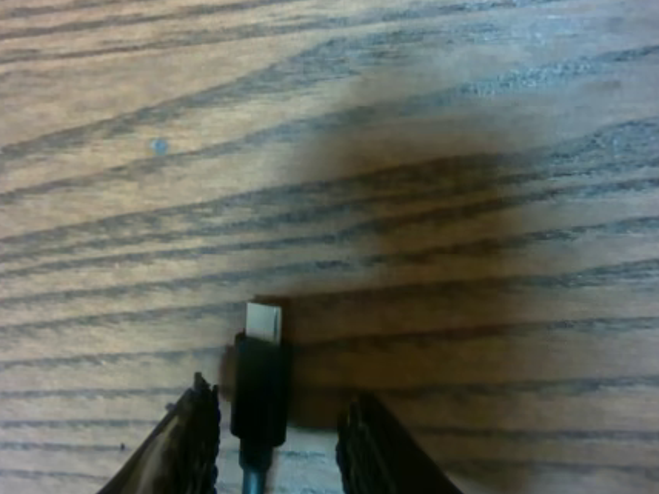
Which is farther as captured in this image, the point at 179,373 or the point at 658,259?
the point at 179,373

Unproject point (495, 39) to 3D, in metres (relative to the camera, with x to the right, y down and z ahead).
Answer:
(0.029, -0.036, 0.087)

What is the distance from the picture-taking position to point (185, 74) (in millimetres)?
99

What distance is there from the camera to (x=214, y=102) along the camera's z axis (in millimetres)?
99

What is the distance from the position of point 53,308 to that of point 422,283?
84 millimetres

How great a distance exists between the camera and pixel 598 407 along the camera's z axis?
9.1 cm

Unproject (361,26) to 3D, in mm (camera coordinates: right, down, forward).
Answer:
(6, -41, 91)

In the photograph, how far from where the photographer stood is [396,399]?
0.10 m

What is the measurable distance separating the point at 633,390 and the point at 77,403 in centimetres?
11.5

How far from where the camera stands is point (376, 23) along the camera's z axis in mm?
91

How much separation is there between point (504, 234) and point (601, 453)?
4.2 centimetres

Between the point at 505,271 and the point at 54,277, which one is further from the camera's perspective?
the point at 54,277

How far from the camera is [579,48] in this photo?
0.278 feet

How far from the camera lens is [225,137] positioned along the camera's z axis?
99 mm

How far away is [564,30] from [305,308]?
6.7cm

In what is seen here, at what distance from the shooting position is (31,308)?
114mm

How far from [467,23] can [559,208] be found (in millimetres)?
36

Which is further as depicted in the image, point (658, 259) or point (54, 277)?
point (54, 277)

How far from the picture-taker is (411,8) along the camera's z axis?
0.09 meters

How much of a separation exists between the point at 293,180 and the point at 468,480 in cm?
6.6

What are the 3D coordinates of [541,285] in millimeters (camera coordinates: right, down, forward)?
(37, 7, 91)
